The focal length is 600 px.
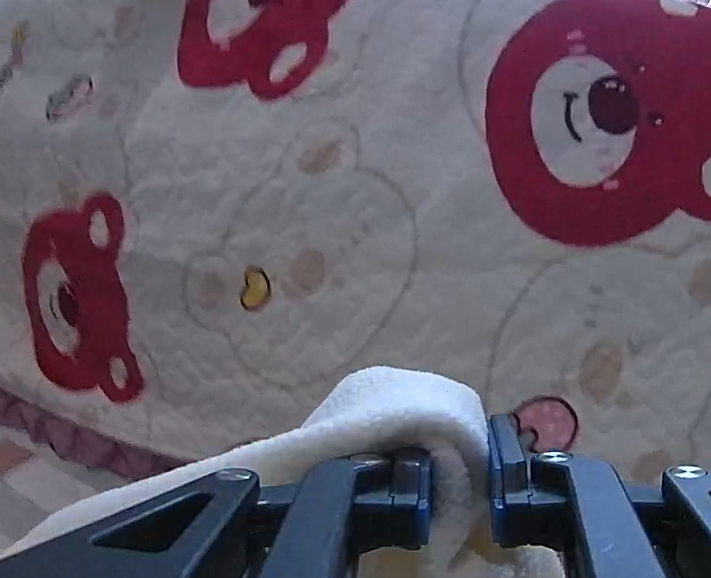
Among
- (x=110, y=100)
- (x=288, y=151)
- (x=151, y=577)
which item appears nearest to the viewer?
(x=151, y=577)

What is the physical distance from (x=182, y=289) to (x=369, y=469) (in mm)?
527

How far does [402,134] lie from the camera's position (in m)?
0.491

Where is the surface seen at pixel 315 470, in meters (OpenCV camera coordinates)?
(-0.007, 0.028, 0.090)

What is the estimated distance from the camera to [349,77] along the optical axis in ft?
1.668

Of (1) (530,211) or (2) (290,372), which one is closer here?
(1) (530,211)

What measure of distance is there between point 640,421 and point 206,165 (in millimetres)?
448

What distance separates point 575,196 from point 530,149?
5.2 cm

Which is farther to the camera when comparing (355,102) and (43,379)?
(43,379)

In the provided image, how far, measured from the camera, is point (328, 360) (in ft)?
1.773

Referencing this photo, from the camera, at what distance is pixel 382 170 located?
0.497 meters

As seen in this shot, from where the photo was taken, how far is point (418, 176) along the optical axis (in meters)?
0.487

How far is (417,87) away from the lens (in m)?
0.487

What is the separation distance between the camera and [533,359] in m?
0.471

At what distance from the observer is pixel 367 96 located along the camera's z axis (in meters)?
0.502

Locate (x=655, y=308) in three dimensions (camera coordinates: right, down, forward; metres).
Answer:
(0.230, 0.016, 0.427)

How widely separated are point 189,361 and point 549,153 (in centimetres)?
40.1

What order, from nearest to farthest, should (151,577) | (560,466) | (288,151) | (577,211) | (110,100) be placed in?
(151,577), (560,466), (577,211), (288,151), (110,100)

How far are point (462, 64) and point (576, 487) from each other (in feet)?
1.485

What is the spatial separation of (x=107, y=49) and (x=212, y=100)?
0.625ft

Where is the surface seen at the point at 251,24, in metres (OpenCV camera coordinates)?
(-0.109, -0.256, 0.551)

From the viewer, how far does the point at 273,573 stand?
0.062 m
